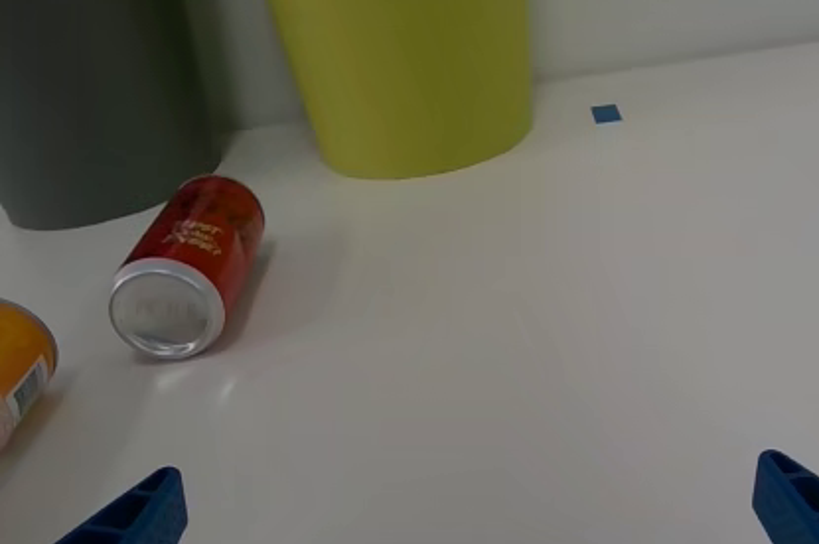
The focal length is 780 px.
Operator: Edge to edge, how wide is the red can? Report lengths in inches. Roughly is fine. Number only.
Robot: 2
